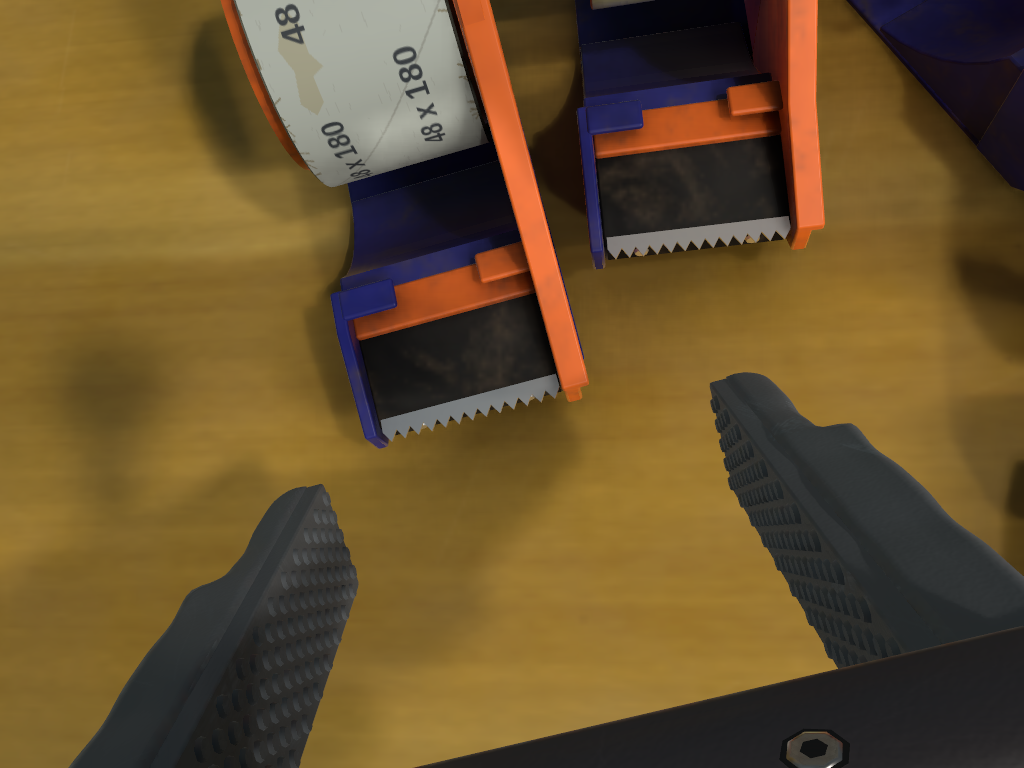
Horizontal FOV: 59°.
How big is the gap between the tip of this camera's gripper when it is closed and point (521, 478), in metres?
0.094

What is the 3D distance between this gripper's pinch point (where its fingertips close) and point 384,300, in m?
0.090

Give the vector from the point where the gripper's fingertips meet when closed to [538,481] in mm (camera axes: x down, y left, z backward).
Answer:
(9, -5, -93)

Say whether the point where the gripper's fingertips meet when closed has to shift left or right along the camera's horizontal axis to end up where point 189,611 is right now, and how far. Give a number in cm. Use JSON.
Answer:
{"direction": "left", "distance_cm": 5.3}

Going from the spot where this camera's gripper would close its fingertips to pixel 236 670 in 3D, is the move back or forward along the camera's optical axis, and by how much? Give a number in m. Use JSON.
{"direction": "back", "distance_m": 0.060}

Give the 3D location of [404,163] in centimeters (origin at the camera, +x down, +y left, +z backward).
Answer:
(-6.1, 3.0, -25.4)

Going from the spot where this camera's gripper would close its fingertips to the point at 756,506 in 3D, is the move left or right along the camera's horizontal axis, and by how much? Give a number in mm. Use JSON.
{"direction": "right", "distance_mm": 39}

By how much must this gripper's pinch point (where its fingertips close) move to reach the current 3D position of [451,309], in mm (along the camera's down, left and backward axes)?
(-42, 20, -71)

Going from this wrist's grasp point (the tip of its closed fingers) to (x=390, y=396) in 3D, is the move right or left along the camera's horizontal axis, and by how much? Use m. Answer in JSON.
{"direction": "left", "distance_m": 0.038}

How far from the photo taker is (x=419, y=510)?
280 millimetres

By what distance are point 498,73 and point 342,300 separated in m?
0.077

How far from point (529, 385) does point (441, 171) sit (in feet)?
0.320

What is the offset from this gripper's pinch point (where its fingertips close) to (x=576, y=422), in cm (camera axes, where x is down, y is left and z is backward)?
(-0.9, -1.7, -9.6)

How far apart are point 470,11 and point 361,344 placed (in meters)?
0.096

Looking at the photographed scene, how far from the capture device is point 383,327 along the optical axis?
0.257 metres

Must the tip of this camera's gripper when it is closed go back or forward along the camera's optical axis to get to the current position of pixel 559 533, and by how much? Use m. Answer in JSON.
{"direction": "forward", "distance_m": 0.087}

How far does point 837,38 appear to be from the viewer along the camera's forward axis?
0.306 metres

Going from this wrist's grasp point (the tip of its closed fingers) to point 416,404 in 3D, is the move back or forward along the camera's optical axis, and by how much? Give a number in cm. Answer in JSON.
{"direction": "forward", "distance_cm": 7.2}

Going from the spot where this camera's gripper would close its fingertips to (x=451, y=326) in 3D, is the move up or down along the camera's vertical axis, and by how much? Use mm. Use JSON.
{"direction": "up", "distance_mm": 37}

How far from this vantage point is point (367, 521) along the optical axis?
0.282 meters
